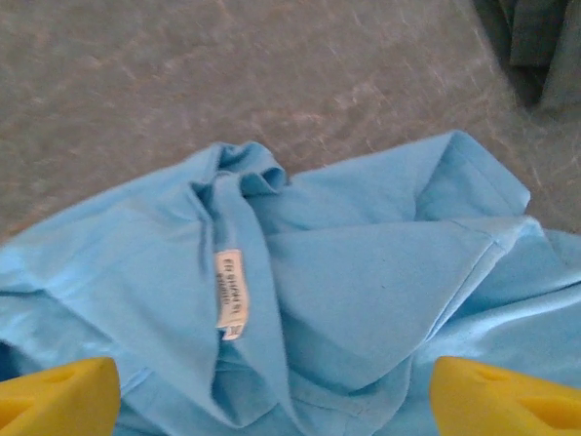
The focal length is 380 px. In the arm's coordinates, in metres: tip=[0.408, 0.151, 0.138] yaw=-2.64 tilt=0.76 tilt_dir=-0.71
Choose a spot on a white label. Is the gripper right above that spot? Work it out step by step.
White label: at (231, 278)
Going straight down, the gripper lands at: (338, 352)
Error right in the image ≈ -0.051 m
Error up in the image ≈ 0.036 m
Image right, in the arm's axes = (cos(yaw), sin(yaw)) = (cos(-2.64), sin(-2.64)) = (-0.877, -0.481)
Image up, in the arm's axes = (-sin(yaw), cos(yaw)) = (0.481, -0.877)
Move = error right · image right + error up · image up = -0.051 · (-0.877, -0.481) + 0.036 · (0.481, -0.877) = (0.062, -0.007) m
Goal = tip + move = (0.408, 0.151) + (0.062, -0.007) = (0.470, 0.144) m
Distance to move = √(0.062² + (-0.007)²) = 0.062 m
Lined up (within 0.02 m)? 0.062 ≥ 0.02, so no
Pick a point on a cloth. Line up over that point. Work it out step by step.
Cloth: at (400, 257)
Going straight down, the gripper lands at: (338, 352)
Error right in the image ≈ 0.032 m
Error up in the image ≈ 0.043 m
Image right, in the arm's axes = (cos(yaw), sin(yaw)) = (cos(-2.64), sin(-2.64)) = (-0.877, -0.481)
Image up, in the arm's axes = (-sin(yaw), cos(yaw)) = (0.481, -0.877)
Move = error right · image right + error up · image up = 0.032 · (-0.877, -0.481) + 0.043 · (0.481, -0.877) = (-0.007, -0.053) m
Goal = tip + move = (0.408, 0.151) + (-0.007, -0.053) = (0.401, 0.098) m
Distance to move = √((-0.007)² + (-0.053)²) = 0.053 m
Already lined up (within 0.02 m)? 0.053 ≥ 0.02, so no
